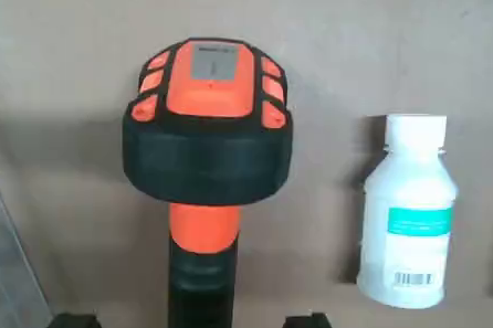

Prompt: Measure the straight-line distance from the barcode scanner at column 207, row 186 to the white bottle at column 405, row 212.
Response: 11.3 cm.

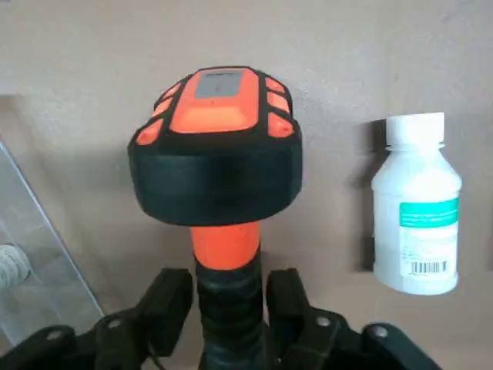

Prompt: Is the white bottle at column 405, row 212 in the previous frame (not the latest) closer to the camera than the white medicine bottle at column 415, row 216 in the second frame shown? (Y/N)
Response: N.

